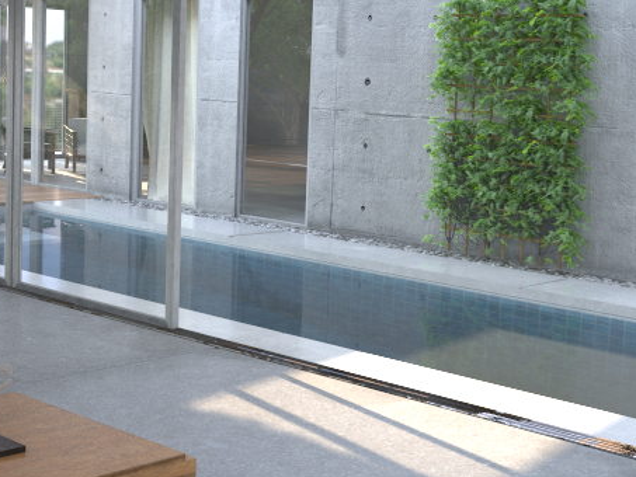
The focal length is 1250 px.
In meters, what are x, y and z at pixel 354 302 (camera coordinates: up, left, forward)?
(-0.48, -0.28, 9.41)

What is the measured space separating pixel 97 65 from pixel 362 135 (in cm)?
437

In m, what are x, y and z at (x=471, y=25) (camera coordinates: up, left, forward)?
(1.90, -1.37, 11.01)

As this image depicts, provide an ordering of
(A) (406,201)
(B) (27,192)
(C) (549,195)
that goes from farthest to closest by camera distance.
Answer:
(A) (406,201) > (C) (549,195) > (B) (27,192)

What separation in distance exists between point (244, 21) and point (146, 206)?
5.73m

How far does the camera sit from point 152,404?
20.4 feet

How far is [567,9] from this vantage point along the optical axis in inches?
402

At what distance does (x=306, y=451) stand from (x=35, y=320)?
10.2 feet

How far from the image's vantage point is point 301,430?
19.3 ft

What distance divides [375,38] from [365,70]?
1.10ft

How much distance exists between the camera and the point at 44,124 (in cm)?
877

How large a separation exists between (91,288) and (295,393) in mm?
2499

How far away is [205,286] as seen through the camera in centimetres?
984

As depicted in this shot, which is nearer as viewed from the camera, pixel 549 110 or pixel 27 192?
pixel 27 192

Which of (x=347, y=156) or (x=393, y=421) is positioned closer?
(x=393, y=421)

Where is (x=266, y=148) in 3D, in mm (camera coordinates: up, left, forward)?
(970, 553, 13305)

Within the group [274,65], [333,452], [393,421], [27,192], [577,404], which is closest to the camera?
[333,452]

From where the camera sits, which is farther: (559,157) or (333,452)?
(559,157)

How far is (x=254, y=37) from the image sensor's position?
13301 mm

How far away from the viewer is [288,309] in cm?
905

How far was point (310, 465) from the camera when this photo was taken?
537 cm

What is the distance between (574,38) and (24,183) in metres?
4.60

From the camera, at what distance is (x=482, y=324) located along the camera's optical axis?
8.74 m
